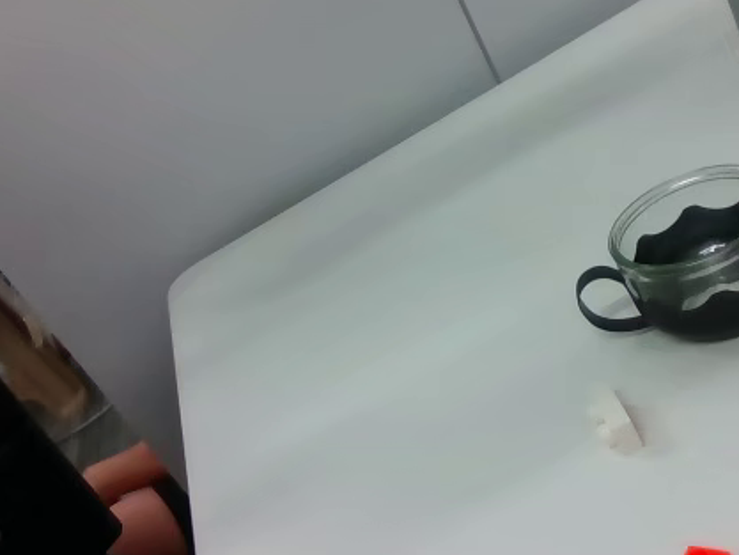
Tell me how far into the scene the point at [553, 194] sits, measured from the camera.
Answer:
63.9 centimetres
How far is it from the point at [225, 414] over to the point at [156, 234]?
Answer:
24.1 centimetres
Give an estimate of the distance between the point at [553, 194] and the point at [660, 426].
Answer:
23.0 centimetres
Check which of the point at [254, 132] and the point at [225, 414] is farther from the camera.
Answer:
The point at [254, 132]
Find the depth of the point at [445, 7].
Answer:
80.7 centimetres
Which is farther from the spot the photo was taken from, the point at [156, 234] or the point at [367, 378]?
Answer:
The point at [156, 234]
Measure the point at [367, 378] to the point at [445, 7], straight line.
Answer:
34.6 centimetres
